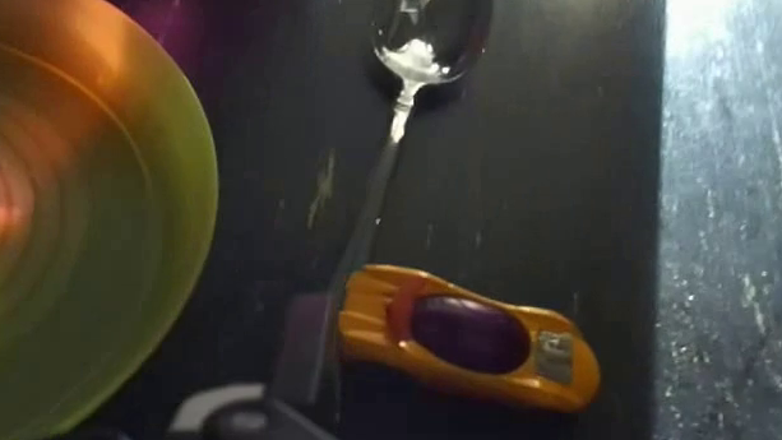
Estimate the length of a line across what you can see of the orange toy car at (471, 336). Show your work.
Real size: about 2.8 cm
Edges: (455, 393), (484, 297)
Size in pixels = sqrt((484 - 455)^2 + (393 - 297)^2) = 100 px
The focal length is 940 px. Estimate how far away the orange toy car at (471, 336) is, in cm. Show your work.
Depth = focal length * real size / size in pixels = 940 * 2.8 / 100 = 26.3 cm
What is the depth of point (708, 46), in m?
0.385
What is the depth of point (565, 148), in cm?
33.1
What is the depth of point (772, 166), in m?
0.346
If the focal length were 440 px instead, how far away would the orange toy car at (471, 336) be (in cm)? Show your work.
Depth = focal length * real size / size in pixels = 440 * 2.8 / 100 = 12.3 cm
